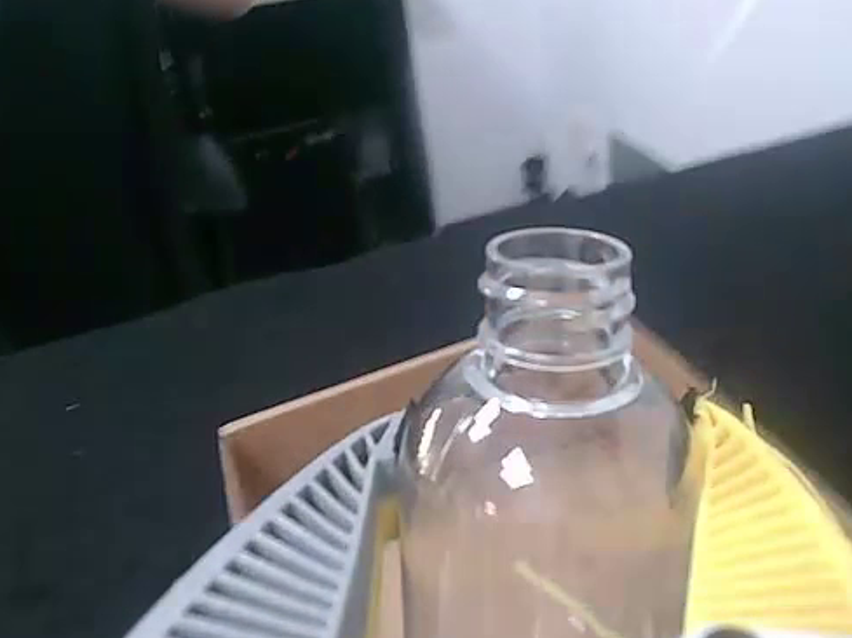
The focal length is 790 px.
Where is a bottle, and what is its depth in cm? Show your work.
Location: (549, 504)
Edge pixels: (399, 473), (682, 473)
Span in the image = 682 - 399 = 283 px
True span ≈ 4.0 cm
Depth = focal length * true span / span in the image = 790 * 4.0 / 283 = 11.2 cm
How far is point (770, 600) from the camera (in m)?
0.089
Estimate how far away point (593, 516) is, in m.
0.103
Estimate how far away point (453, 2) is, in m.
1.547
